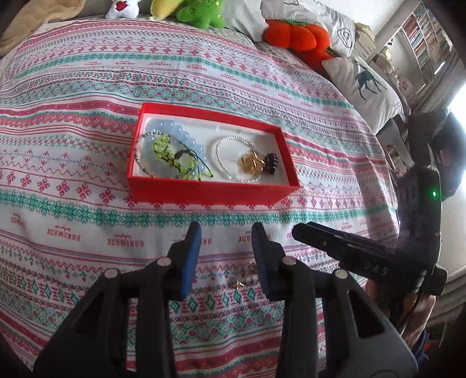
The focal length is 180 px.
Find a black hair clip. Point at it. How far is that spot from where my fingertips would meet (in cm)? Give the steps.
Where the fingertips would meet: pixel (224, 229), depth ≈ 13.1 cm
Black hair clip: pixel (269, 164), depth ≈ 20.0 cm
Ahead = object depth - fingertip depth = 20.0 - 13.1 = 6.9 cm
Right of the fingertips ≈ 5.0 cm
Down from the fingertips ≈ -5.6 cm
Total distance = √(ahead² + right² + down²) = √(6.9² + 5.0² + (-5.6)²) = 10.2 cm
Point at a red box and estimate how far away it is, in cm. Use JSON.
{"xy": [203, 191], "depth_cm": 16.7}
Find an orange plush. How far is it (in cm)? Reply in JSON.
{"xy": [294, 36], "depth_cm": 51.0}
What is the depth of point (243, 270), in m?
0.180
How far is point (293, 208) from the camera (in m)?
0.237
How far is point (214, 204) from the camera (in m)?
0.202
